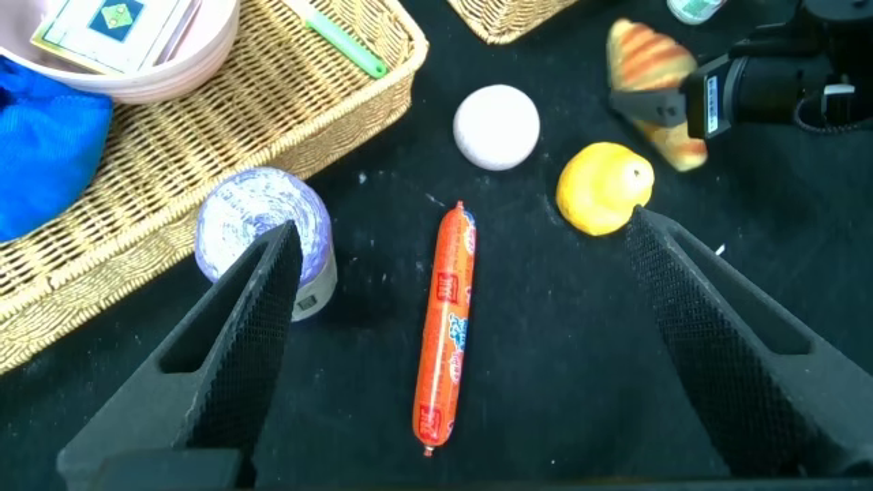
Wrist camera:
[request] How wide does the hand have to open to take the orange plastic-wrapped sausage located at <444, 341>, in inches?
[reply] About 1.1 inches
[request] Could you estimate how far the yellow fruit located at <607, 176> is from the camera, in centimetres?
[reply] About 31.9 centimetres
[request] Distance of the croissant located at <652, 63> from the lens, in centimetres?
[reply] About 38.0 centimetres
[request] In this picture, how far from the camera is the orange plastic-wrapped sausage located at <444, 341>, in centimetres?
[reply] About 29.6 centimetres
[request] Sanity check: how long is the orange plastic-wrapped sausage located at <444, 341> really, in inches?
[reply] About 6.9 inches
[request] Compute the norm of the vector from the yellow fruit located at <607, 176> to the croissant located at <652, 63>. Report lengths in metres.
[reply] About 0.140 metres
